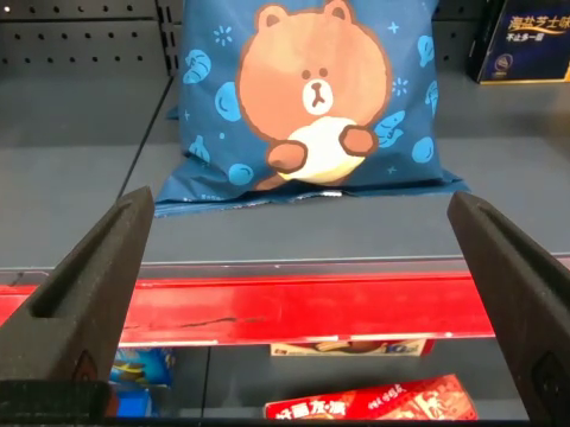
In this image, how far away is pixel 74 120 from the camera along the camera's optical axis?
0.36m

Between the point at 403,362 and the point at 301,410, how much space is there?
0.810 feet

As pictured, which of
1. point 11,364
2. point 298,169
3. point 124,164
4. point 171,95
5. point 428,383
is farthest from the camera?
point 428,383

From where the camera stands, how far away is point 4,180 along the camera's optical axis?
286mm

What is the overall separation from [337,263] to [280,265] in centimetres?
3.4

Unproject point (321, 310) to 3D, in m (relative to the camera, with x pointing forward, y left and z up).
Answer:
(0.232, -0.021, -0.058)

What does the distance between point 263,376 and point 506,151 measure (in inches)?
19.29

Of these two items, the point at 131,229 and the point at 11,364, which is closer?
the point at 11,364

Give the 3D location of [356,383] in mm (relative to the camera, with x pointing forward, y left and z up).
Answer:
(623, -114, -273)

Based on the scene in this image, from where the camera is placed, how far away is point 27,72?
439mm

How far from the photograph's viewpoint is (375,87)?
240 millimetres

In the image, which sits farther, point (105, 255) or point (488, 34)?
point (488, 34)

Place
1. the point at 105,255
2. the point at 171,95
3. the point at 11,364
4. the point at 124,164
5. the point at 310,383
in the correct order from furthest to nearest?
the point at 310,383 > the point at 171,95 > the point at 124,164 > the point at 105,255 > the point at 11,364

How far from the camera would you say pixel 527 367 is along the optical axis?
0.09 metres

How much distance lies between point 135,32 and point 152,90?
6.4 centimetres

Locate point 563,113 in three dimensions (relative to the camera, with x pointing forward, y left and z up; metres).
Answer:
(0.390, -0.276, 0.100)

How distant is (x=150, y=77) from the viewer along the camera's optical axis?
1.448ft

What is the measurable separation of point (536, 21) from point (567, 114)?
10.5cm

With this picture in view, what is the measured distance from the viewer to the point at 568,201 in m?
0.28

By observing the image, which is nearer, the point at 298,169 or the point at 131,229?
the point at 131,229

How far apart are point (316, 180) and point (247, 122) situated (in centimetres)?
6.2

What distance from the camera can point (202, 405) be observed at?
23.42 inches

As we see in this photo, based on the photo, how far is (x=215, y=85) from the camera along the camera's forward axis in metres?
0.22
